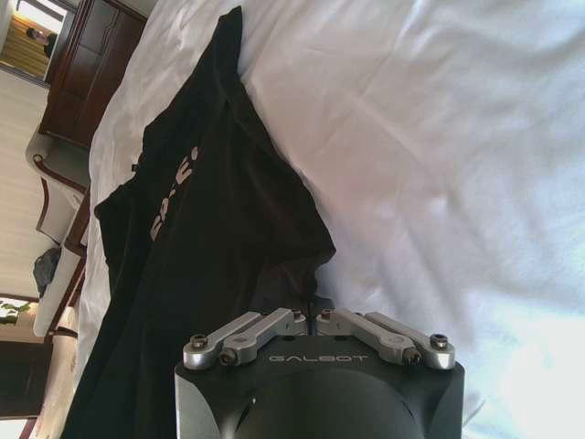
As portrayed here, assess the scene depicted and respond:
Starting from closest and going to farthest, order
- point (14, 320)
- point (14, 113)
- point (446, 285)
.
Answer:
point (446, 285), point (14, 113), point (14, 320)

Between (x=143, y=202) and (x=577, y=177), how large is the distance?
24.26 inches

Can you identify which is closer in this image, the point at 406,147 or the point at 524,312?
the point at 524,312

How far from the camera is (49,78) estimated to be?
287.8 cm

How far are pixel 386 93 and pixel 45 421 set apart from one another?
184.77 inches

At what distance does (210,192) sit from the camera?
0.437 metres

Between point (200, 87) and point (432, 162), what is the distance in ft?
1.424

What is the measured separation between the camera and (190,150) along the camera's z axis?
57.7 cm

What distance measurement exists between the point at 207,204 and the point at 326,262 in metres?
0.209

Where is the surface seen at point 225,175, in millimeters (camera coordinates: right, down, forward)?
(-74, -55, 420)

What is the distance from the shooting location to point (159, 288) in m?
0.439

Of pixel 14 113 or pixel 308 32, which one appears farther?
pixel 14 113

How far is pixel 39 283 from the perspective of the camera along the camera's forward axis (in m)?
3.413

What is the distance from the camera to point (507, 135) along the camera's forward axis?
0.209 metres

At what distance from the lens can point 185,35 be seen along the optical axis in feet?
2.525

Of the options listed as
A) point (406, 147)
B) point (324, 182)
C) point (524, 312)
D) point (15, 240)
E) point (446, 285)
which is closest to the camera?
point (524, 312)

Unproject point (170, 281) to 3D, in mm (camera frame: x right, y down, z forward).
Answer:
(-142, 72, 431)

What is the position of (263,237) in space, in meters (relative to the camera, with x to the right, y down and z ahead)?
(-0.023, 0.014, 0.333)

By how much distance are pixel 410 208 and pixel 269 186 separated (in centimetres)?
14.9

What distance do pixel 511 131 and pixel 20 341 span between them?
5488mm

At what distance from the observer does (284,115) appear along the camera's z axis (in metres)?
0.371

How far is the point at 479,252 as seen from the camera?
8.17 inches

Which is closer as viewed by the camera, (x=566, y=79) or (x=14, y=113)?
(x=566, y=79)
